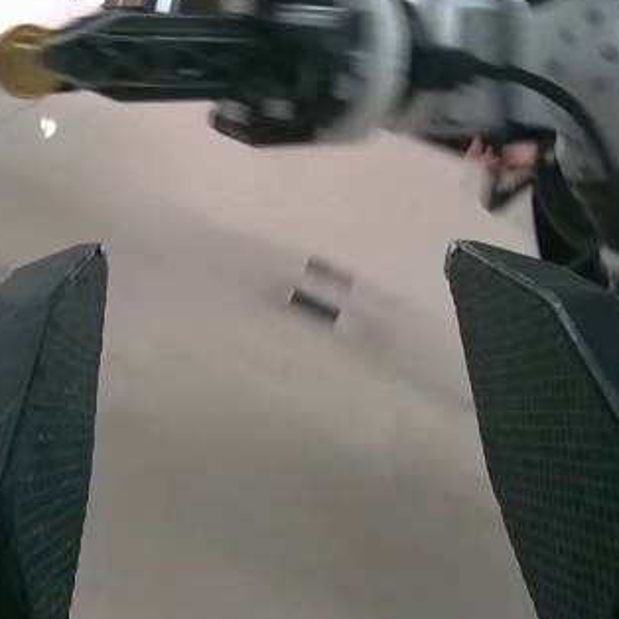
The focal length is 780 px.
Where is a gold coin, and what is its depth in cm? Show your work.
Position in the image: (16, 69)
Endpoints: (12, 28), (34, 97)
Size in the image = √((34 − 12)² + (97 − 28)²) = 72 px
Actual size ≈ 2.6 cm
Depth = focal length × actual size / size in the image = 780 × 2.6 / 72 = 28.2 cm
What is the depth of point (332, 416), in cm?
34.0
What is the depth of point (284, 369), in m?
0.361
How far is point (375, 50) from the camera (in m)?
0.278
